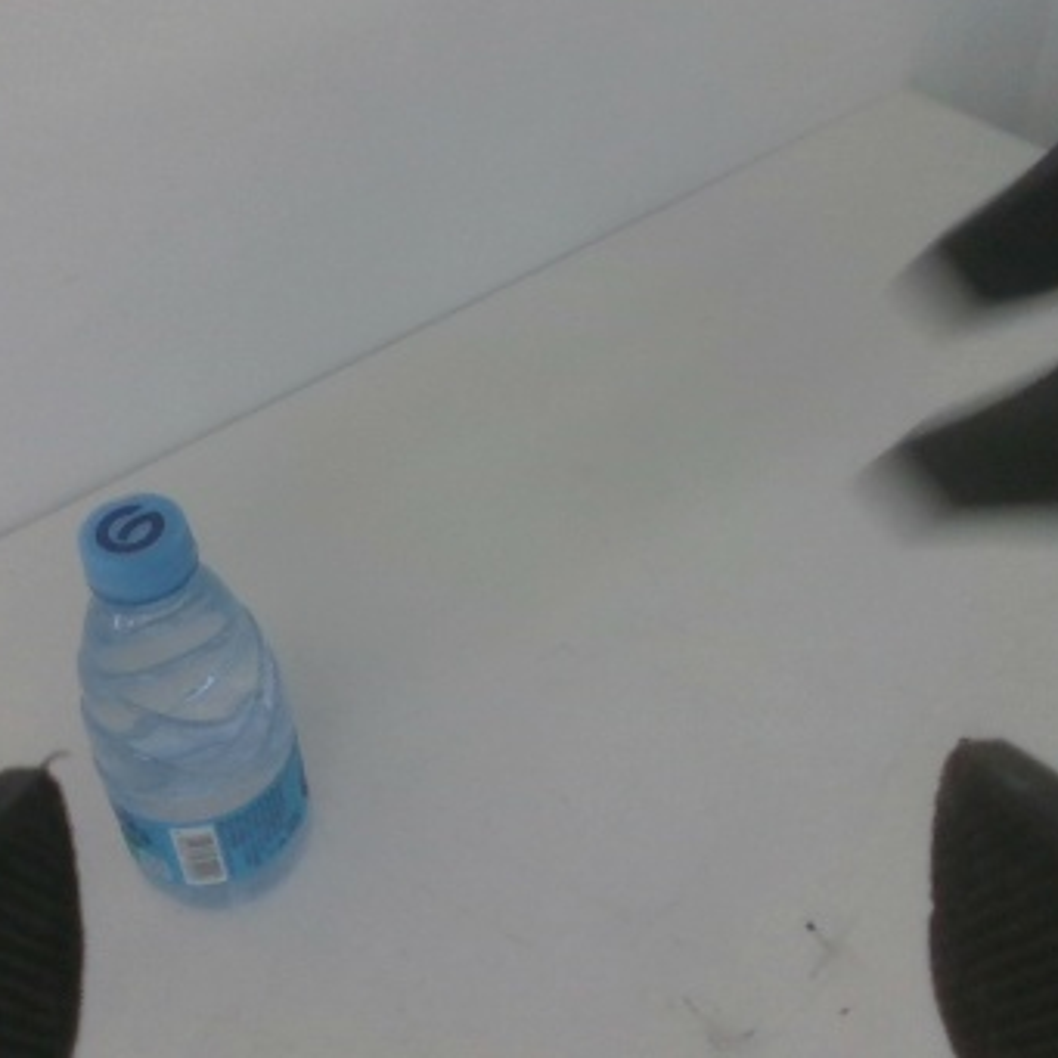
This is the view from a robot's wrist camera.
Before I pick it up, is the bottle at [187, 702] wider than 100 mm? True or false?
Answer:
False
At what distance from the camera does the bottle at [187, 702] appear? Report lengths in millimetres. Digits only.
Answer:
424
